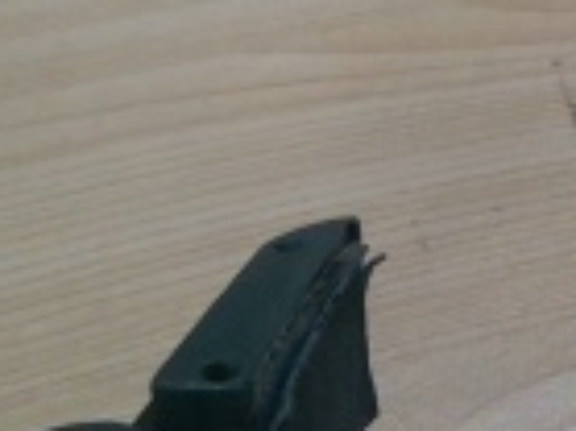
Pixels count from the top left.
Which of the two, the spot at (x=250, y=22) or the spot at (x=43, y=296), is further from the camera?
The spot at (x=250, y=22).

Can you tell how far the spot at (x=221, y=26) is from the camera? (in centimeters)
25.0 cm.

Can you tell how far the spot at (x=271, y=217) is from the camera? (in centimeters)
21.4 cm.

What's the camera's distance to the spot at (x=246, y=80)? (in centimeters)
23.8 cm.

